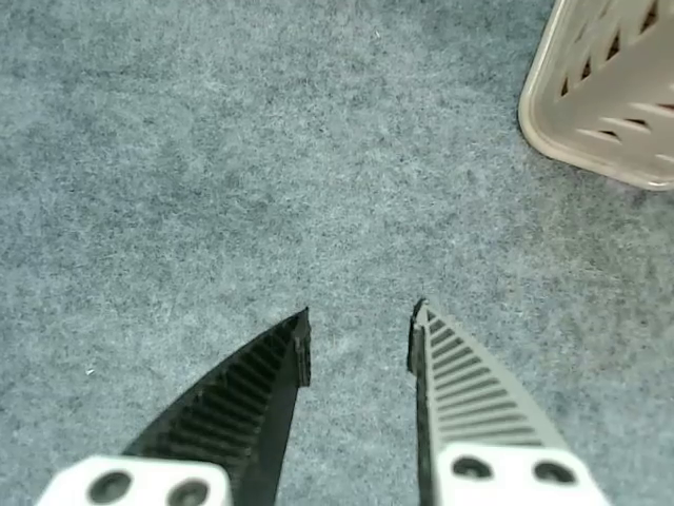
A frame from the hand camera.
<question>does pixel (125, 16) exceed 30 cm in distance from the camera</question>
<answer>No</answer>
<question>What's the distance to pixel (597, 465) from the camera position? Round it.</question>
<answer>Approximately 18 cm</answer>
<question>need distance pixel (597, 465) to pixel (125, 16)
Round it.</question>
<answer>Approximately 25 cm</answer>
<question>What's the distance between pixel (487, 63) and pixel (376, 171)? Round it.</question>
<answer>Approximately 6 cm</answer>
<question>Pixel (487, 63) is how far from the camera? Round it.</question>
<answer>Approximately 18 cm</answer>
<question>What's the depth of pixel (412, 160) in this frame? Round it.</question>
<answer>Approximately 18 cm</answer>
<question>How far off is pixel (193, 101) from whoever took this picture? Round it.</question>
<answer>Approximately 19 cm</answer>
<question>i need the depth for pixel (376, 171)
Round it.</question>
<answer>Approximately 18 cm</answer>
